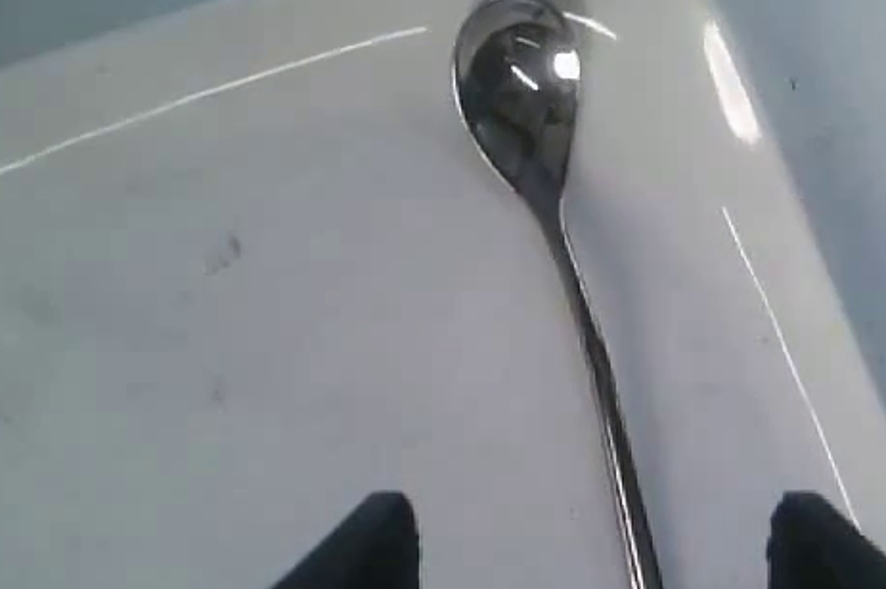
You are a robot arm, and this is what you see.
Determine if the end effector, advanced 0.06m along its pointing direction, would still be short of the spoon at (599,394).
yes
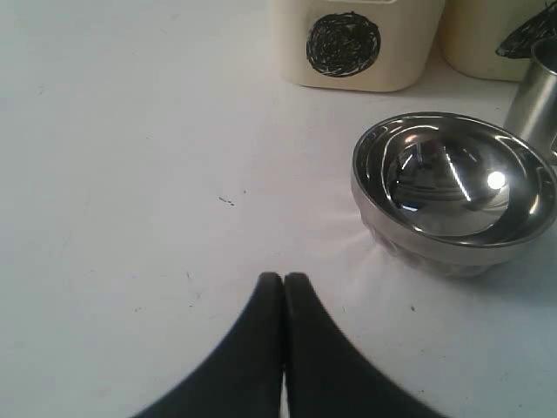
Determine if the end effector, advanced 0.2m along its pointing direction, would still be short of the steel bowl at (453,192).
no
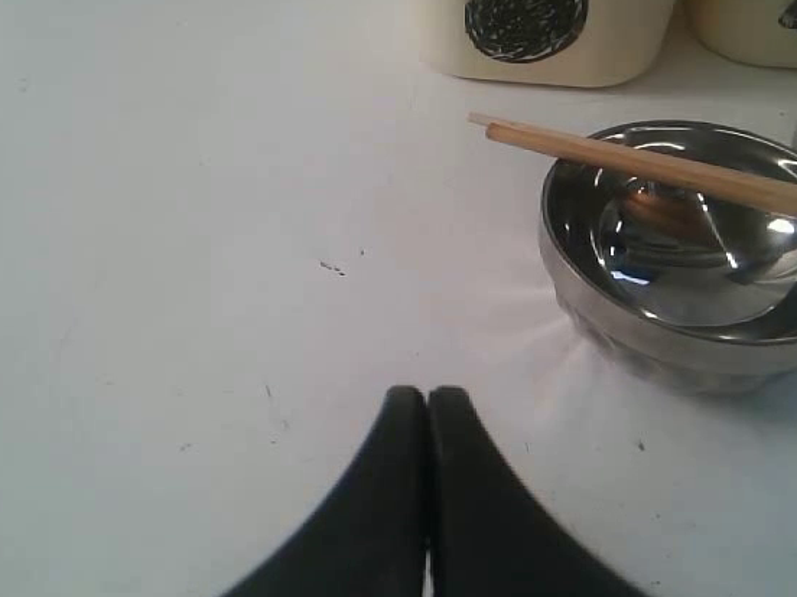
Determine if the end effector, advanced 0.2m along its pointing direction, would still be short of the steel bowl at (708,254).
no
